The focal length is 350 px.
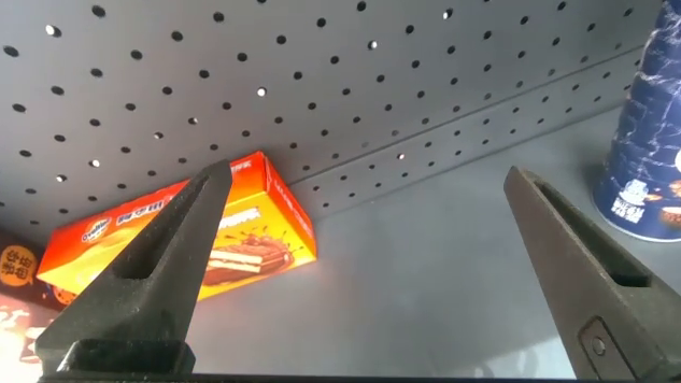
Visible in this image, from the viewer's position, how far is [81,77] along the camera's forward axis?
190 mm

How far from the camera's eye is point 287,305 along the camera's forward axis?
281 millimetres

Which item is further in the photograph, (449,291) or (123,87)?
(449,291)

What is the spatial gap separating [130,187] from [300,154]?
0.124 meters

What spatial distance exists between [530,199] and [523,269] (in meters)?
0.165

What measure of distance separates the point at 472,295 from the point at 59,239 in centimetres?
30.0

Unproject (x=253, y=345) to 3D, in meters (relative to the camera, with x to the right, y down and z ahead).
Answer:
(-0.067, 0.119, 0.267)

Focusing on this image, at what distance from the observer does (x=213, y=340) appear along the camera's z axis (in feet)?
0.911

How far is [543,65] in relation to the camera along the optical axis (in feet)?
0.843

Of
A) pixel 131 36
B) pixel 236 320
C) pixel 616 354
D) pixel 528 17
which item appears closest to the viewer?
pixel 616 354

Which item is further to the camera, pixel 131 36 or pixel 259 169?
pixel 259 169

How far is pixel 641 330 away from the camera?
68 millimetres

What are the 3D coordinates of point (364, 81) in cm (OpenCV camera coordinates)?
(1.6, -7.3, 23.3)

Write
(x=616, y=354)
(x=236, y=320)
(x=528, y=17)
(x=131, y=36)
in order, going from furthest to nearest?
(x=236, y=320)
(x=528, y=17)
(x=131, y=36)
(x=616, y=354)

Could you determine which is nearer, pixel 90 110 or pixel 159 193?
pixel 90 110

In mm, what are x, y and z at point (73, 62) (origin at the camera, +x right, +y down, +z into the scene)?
(-141, -68, 184)

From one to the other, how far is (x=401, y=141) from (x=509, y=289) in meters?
0.133

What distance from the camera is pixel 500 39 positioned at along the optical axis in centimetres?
23.3

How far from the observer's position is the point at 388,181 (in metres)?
0.309

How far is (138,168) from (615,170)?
1.037 feet

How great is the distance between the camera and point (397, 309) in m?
0.255

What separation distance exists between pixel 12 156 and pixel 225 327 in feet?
0.604

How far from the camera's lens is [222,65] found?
8.01 inches
